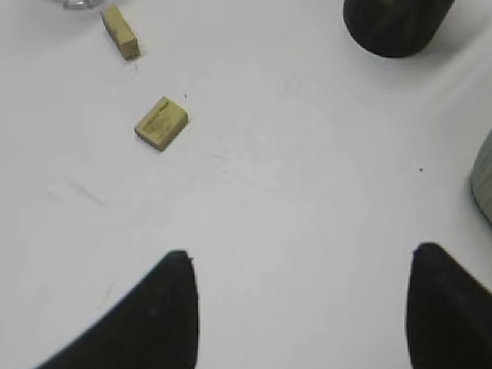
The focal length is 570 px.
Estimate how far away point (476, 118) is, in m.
0.439
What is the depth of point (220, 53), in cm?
42.8
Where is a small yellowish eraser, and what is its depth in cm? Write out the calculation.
Position in the image: (164, 122)
Endpoints: (147, 141), (179, 105)
Size in pixels = √((179 - 147)² + (141 - 105)²) = 48 px
Real size ≈ 3.3 cm
Depth = focal length × real size / size in pixels = 570 × 3.3 / 48 = 39.2 cm
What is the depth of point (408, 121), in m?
0.430
